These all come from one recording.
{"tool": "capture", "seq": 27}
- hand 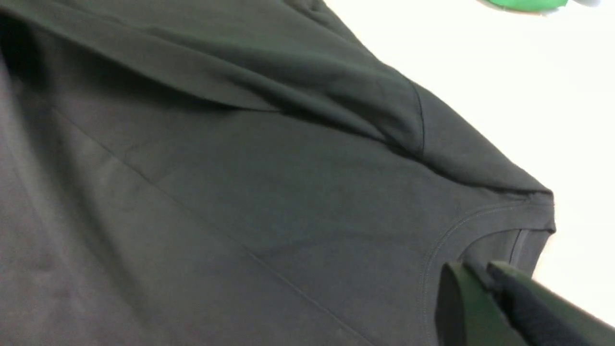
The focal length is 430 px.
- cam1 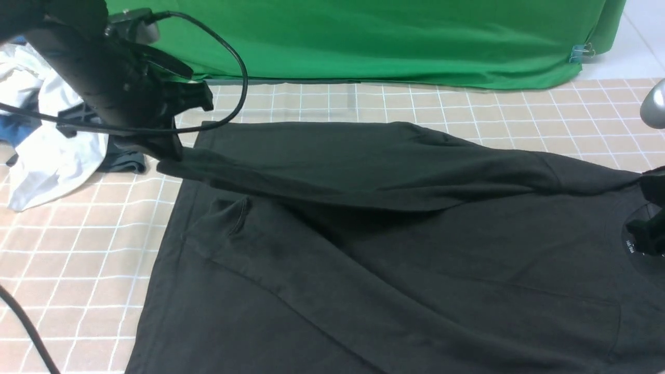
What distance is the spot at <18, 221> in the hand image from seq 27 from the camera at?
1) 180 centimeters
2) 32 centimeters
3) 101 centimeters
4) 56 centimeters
2
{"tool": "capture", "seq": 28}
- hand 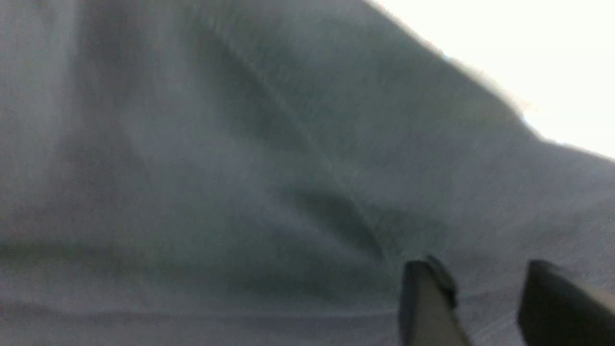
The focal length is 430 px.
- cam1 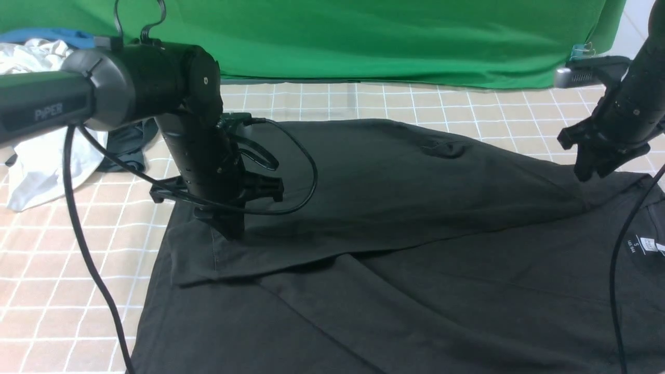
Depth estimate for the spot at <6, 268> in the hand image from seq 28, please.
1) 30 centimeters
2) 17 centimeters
2
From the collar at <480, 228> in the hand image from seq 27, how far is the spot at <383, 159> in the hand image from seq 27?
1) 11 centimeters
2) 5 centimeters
1
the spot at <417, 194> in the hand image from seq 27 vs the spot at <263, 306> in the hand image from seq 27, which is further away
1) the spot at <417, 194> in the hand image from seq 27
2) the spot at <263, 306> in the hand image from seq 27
1
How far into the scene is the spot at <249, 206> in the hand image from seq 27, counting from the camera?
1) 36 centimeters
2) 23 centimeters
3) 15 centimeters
1
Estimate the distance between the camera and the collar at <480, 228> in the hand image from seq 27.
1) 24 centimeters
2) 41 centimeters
2
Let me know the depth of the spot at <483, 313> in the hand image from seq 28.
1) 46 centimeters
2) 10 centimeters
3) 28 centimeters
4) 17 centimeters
4
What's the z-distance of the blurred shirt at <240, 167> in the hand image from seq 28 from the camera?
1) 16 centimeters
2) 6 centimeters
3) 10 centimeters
1
